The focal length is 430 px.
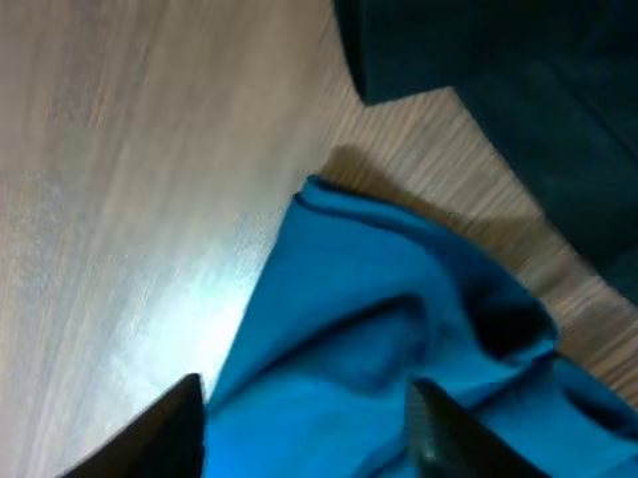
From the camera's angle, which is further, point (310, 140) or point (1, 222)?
point (1, 222)

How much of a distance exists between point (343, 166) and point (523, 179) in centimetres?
7.5

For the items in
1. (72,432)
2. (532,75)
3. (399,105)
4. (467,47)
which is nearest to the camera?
(467,47)

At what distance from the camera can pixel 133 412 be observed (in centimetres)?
34.0

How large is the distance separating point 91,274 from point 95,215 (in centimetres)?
4.8

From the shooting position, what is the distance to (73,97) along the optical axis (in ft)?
0.833

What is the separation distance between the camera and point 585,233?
161 mm

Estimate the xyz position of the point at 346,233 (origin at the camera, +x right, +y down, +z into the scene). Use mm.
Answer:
(13, -3, 207)

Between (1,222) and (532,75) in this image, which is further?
(1,222)

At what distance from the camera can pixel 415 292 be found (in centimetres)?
20.1

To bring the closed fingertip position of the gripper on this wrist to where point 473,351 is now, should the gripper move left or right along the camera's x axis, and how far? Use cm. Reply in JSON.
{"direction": "right", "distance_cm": 6.8}

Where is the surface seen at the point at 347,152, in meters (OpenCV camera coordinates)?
(0.013, -0.039, 0.195)

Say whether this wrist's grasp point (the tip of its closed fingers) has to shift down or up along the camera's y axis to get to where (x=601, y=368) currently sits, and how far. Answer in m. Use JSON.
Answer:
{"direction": "down", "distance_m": 0.020}

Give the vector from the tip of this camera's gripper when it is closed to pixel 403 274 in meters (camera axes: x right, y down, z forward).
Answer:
(0.040, -0.018, 0.106)

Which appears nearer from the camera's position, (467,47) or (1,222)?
(467,47)

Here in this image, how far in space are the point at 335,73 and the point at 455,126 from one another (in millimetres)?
56

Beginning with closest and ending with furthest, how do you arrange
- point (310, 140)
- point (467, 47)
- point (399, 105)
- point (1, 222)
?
point (467, 47) < point (399, 105) < point (310, 140) < point (1, 222)

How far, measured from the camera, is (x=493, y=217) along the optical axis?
17.9cm

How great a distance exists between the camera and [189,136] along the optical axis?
0.228 meters

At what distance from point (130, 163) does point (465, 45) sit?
0.201 m

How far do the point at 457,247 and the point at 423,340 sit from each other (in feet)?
0.159

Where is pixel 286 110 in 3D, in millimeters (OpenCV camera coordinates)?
(-15, -60, 201)

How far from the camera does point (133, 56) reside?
22.6 cm

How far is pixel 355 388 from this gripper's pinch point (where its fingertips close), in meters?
0.138

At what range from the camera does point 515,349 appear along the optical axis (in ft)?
0.595

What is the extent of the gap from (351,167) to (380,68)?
3.25 inches

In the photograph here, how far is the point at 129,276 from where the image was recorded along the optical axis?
0.942ft
